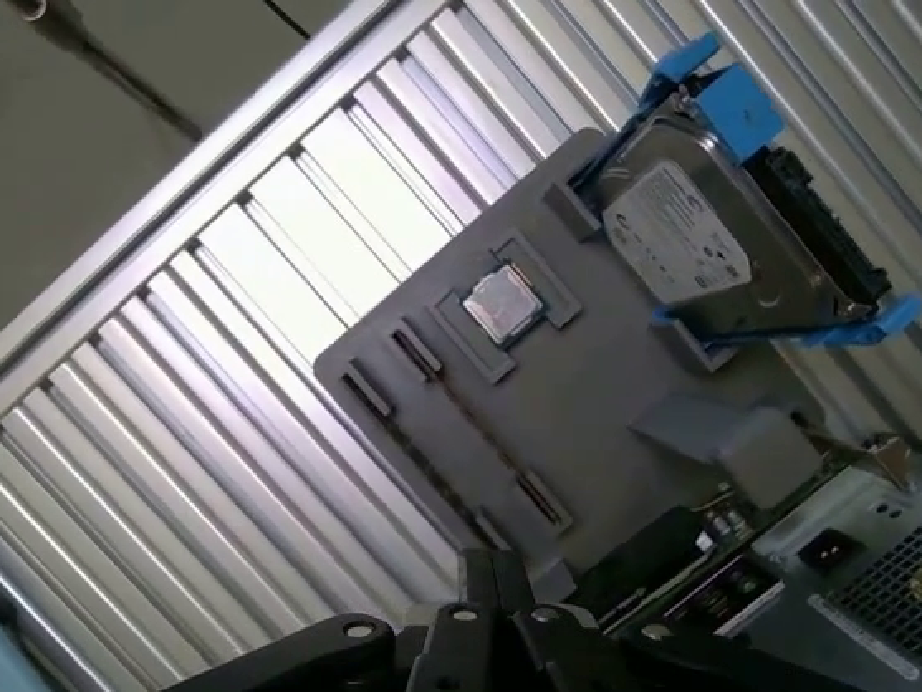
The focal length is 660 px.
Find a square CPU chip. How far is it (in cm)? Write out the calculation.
Location: (504, 305)
Edge pixels: (482, 278), (526, 330)
Span in pixels = √((526 - 482)² + (330 - 278)²) = 68 px
Real span ≈ 3.6 cm
Distance = focal length × real span / span in pixels = 660 × 3.6 / 68 = 34.9 cm
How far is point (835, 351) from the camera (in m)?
0.368
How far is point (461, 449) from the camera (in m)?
0.367
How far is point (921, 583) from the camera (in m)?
0.284
